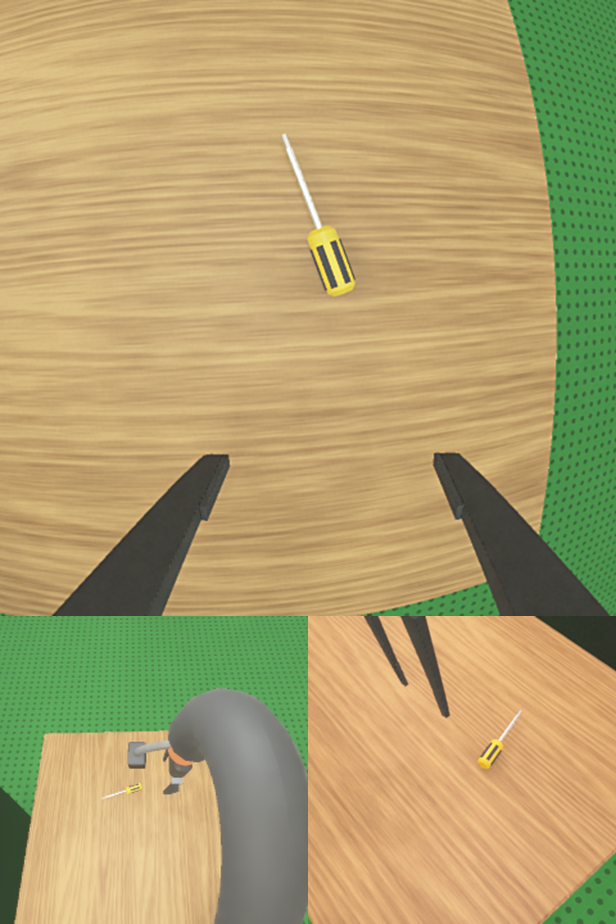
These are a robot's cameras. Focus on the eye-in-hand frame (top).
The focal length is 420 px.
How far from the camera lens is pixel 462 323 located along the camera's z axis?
278 millimetres

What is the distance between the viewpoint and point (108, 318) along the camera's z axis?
0.241 meters

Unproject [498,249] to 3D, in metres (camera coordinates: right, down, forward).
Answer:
(0.138, -0.042, 0.282)

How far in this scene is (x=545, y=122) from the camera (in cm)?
115.1

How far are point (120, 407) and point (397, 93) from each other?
0.283 meters

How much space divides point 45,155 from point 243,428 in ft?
0.737

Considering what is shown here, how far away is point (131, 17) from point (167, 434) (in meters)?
0.294

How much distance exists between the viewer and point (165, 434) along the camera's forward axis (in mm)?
249

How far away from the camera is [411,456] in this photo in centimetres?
27.5

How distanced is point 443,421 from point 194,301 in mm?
187

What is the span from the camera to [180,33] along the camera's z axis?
242mm

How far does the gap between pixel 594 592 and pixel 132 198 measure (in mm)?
2208

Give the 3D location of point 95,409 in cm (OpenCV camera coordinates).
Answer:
(-13.6, 6.5, 24.1)

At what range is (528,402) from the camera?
0.290 meters

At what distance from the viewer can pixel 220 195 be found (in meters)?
0.251

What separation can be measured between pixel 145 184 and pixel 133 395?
0.133m

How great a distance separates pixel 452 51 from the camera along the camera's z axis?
0.274 m

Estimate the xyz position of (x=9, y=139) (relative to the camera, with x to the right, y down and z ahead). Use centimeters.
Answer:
(-20.8, -11.7, 22.5)
